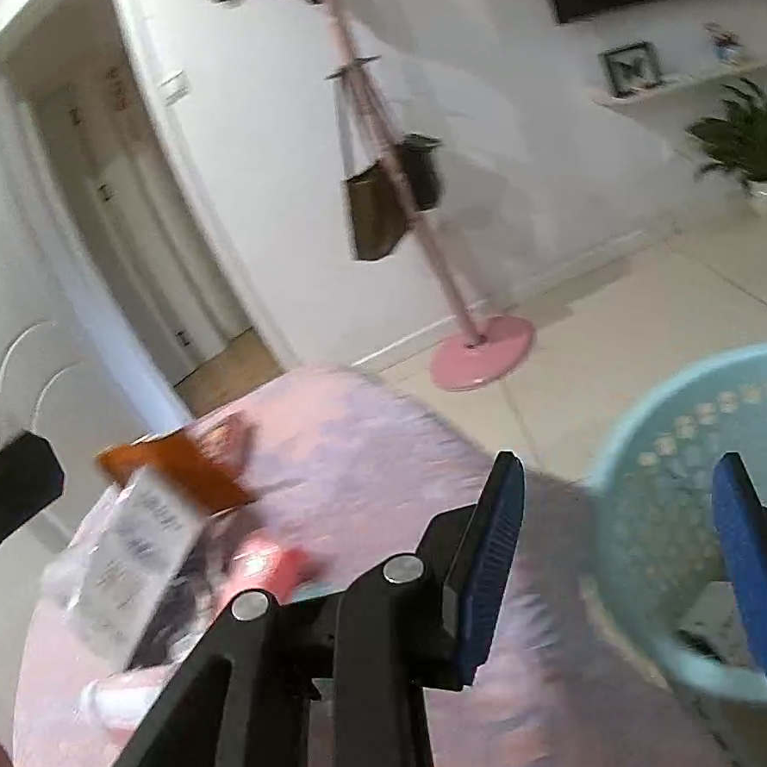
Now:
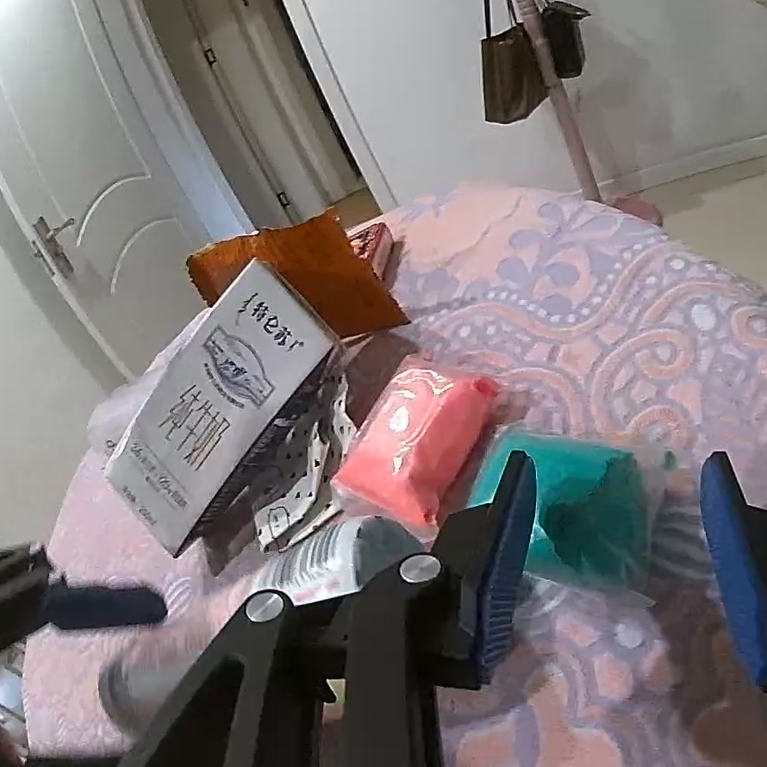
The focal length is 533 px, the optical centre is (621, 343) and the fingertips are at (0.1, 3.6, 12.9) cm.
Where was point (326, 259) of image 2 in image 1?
[193, 459]
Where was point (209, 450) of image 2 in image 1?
[134, 602]
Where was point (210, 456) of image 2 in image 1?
[135, 607]
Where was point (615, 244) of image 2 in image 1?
[387, 431]
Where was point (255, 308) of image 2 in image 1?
[150, 501]
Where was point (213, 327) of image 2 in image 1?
[123, 515]
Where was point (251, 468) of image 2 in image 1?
[164, 615]
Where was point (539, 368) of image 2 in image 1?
[337, 536]
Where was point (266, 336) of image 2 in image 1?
[160, 521]
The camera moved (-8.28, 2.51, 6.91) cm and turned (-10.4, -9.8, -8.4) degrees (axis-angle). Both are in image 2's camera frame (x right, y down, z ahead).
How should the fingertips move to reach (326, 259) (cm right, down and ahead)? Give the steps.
In image 1: (193, 459)
Lens distortion: too large to triangulate
Depth ≈ 20.8 cm
Right of the camera ≈ -13.1 cm
Down from the camera ≈ -3.7 cm
From the fingertips = (right, down, depth) − fingertips = (-13.1, -3.7, 20.8) − (0.1, 3.6, 12.9) = (-13.2, -7.3, 7.9) cm
If I closed now, would that point be between the fingertips? no
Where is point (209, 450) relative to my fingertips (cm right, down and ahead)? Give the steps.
In image 1: (134, 602)
Lens distortion: too large to triangulate
Depth ≈ 16.6 cm
Right of the camera ≈ -16.8 cm
Down from the camera ≈ 4.4 cm
From the fingertips = (right, down, depth) − fingertips = (-16.8, 4.4, 16.6) − (0.1, 3.6, 12.9) = (-16.9, 0.8, 3.7) cm
If I closed now, would that point be between the fingertips? no
